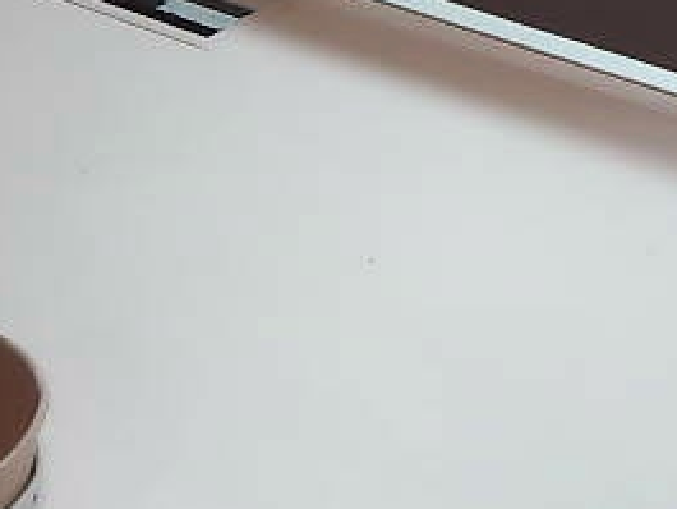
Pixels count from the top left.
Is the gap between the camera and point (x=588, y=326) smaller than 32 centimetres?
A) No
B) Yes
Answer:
A
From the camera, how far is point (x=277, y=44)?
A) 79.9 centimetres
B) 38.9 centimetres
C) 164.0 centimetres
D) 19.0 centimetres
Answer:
A
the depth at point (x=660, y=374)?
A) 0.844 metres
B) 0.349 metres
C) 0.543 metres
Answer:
C
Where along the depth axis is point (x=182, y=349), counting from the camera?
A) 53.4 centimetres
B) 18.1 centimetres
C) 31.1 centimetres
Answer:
A
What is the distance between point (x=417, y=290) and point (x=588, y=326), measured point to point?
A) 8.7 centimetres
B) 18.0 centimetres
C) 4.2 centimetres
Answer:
A
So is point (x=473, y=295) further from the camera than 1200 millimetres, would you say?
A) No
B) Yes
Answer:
A
